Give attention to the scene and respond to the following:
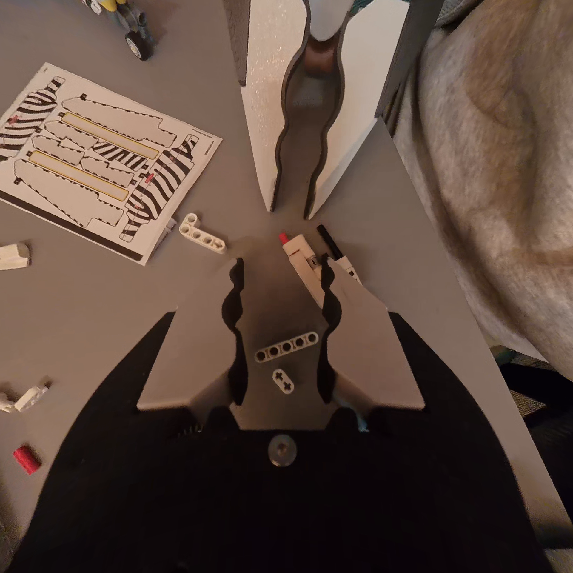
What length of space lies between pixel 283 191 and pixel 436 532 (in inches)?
6.72

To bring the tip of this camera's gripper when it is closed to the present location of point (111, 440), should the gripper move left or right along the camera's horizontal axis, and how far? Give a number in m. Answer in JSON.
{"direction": "left", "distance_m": 0.040}

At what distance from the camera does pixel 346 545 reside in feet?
0.128

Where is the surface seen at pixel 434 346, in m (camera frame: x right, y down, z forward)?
(0.095, 0.039, 0.154)

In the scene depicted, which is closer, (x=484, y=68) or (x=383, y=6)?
(x=383, y=6)

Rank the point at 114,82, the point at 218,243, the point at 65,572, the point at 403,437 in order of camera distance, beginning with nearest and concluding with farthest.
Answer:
the point at 65,572 < the point at 403,437 < the point at 218,243 < the point at 114,82

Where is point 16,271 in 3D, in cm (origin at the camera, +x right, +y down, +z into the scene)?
(-16.9, -1.0, 15.0)

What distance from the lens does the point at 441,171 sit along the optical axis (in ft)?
0.636

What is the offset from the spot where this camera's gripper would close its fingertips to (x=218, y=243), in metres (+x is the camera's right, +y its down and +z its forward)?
(-0.044, -0.013, 0.004)

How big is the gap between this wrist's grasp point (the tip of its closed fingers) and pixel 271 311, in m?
0.032

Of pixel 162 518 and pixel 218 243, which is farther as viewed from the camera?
pixel 218 243

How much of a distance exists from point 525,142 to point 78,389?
31.6 centimetres

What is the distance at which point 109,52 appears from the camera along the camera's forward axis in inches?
7.20

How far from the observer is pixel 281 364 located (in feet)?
0.487

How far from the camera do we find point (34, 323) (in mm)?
145

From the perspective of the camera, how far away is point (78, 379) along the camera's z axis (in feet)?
0.463

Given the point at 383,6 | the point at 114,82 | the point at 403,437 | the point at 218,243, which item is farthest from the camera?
the point at 114,82

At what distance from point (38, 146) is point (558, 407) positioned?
1.420ft

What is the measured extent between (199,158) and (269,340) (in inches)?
5.35

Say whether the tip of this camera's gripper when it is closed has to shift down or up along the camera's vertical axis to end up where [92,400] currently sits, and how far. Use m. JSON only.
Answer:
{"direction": "down", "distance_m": 0.044}

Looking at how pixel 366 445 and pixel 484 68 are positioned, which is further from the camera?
pixel 484 68

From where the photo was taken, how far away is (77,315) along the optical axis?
14.7cm

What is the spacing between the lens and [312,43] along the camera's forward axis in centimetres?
14.4

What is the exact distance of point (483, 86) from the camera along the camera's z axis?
0.172m

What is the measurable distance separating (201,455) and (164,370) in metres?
0.030

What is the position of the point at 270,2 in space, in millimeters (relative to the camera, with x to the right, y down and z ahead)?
(-7, -121, 103)

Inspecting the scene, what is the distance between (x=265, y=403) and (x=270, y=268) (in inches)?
3.28
